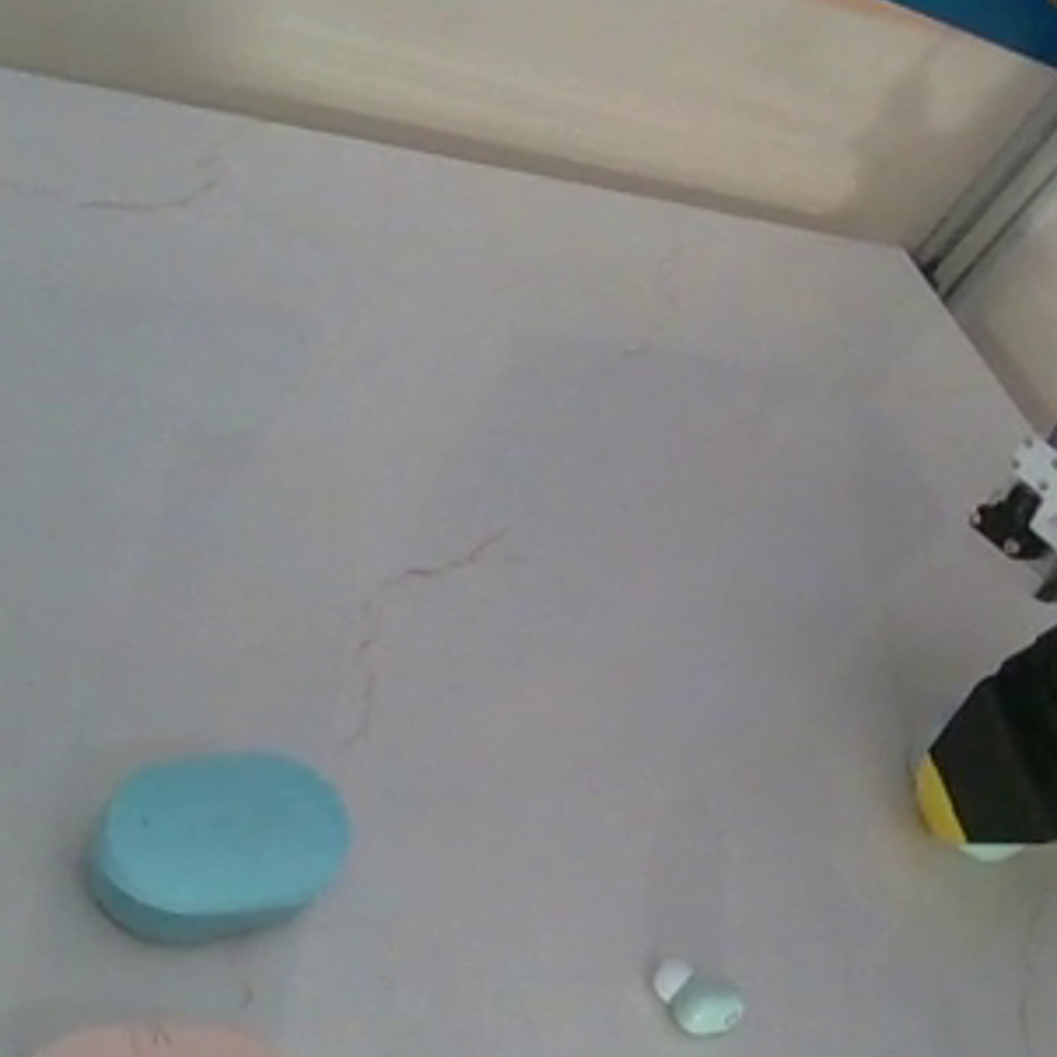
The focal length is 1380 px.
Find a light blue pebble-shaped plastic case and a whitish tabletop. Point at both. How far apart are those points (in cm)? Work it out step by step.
Light blue pebble-shaped plastic case: at (218, 845), depth ≈ 32.1 cm
Whitish tabletop: at (474, 446), depth ≈ 50.1 cm
Offset in the image plane ≈ 12.3 cm
Depth offset = 50.1 - 32.1 = 18.0 cm
Distance = √(offset in the image plane² + depth offset²) = √(12.3² + 18.0²) = 21.8 cm
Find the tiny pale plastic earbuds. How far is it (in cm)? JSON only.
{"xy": [705, 1002], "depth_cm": 39.2}
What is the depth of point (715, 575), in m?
0.537
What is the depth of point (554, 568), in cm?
48.6
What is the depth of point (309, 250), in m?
0.515
